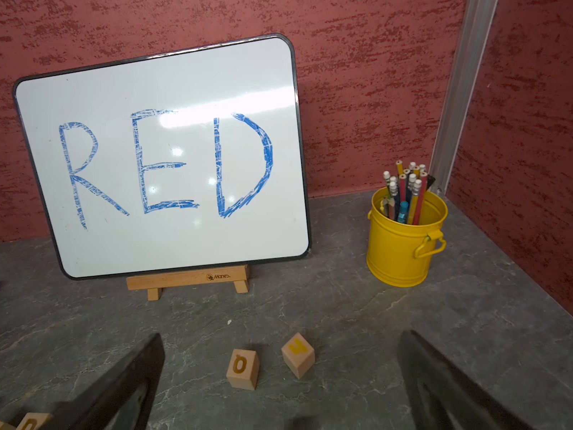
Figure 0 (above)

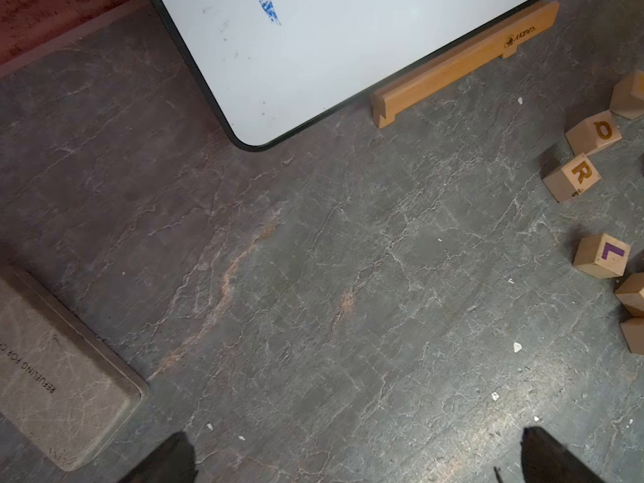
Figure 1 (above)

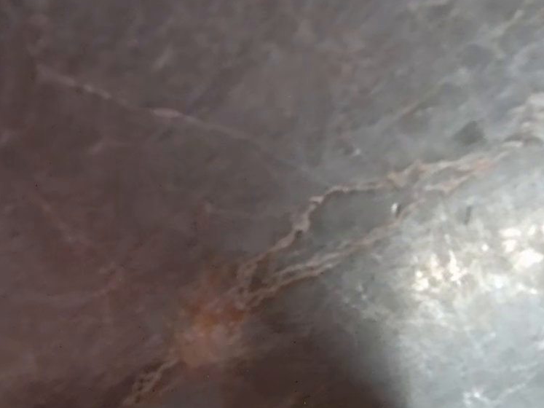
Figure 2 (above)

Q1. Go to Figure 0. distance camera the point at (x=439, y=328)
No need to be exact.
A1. around 33 cm

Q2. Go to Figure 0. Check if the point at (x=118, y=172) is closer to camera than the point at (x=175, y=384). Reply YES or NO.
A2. NO

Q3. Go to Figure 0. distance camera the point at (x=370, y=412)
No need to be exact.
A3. around 27 cm

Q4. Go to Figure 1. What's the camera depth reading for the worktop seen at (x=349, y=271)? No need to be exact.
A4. around 32 cm

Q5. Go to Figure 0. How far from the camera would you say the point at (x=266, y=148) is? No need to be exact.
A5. around 35 cm

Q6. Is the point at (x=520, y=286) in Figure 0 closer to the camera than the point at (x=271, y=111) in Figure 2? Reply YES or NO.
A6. NO

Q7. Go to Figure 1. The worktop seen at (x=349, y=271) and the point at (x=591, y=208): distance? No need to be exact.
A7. around 26 cm

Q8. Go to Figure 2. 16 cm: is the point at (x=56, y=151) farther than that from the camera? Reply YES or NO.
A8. NO

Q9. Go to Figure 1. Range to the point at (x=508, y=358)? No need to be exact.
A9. around 30 cm

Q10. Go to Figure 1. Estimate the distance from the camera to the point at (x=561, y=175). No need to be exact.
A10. around 30 cm

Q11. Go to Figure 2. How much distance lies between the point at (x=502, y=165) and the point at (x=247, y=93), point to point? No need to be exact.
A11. around 4 cm

